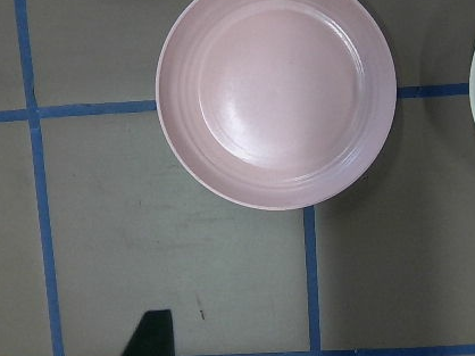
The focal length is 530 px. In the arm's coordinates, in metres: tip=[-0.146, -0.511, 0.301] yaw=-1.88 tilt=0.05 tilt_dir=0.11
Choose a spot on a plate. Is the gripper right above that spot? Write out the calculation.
Plate: pixel (275, 82)
Going straight down, the gripper lands at: (313, 171)
Error right in the image: about -0.032 m
Error up in the image: about 0.079 m
Image right, in the arm's axes = (cos(yaw), sin(yaw)) = (cos(-1.88), sin(-1.88)) = (-0.304, -0.953)
Image up, in the arm's axes = (-sin(yaw), cos(yaw)) = (0.953, -0.304)
Move = error right * image right + error up * image up = -0.032 * (-0.304, -0.953) + 0.079 * (0.953, -0.304) = (0.085, 0.006) m
Target = tip + move = (-0.146, -0.511) + (0.085, 0.006) = (-0.061, -0.505) m
Distance to move = sqrt(0.085^2 + 0.006^2) = 0.085 m
Lined up (within 0.02 m)? 0.085 >= 0.02, so no
